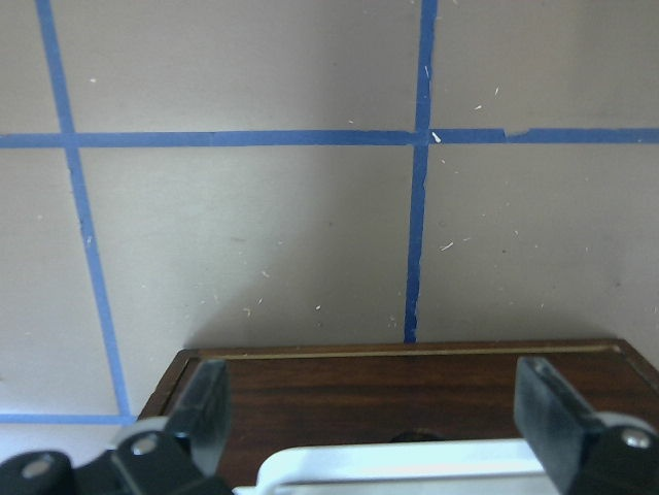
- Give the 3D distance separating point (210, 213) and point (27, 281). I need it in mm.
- 157 mm
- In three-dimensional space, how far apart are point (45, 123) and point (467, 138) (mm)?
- 286 mm
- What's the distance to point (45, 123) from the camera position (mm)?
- 326 mm
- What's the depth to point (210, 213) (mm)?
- 346 mm
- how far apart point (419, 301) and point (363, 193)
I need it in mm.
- 95 mm
